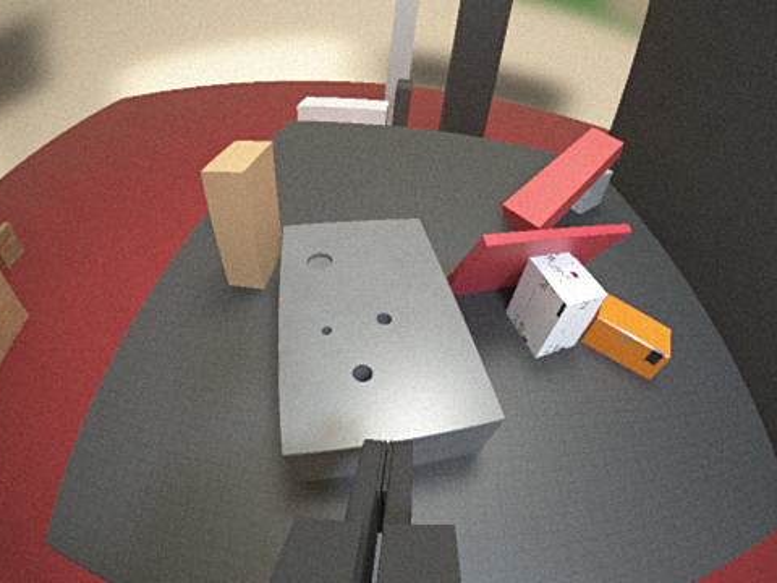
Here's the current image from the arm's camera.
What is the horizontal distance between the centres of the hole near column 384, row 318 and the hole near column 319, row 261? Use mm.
81
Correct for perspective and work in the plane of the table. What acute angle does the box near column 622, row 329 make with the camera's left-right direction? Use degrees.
36
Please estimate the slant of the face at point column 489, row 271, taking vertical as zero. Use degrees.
25
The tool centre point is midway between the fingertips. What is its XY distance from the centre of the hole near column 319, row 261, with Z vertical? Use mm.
191
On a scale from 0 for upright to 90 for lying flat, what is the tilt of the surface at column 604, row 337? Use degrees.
0
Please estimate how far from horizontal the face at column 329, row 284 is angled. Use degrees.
0
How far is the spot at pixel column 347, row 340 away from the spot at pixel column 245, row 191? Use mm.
149
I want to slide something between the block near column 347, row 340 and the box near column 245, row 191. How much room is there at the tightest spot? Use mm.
18
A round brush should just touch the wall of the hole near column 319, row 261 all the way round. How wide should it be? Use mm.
22
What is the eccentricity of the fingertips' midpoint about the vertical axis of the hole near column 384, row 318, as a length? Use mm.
123
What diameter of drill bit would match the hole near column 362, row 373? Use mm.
13
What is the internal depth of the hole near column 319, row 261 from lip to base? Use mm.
5
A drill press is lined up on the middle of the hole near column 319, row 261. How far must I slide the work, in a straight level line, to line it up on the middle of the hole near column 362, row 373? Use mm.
114
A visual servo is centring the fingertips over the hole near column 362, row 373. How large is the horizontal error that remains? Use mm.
78
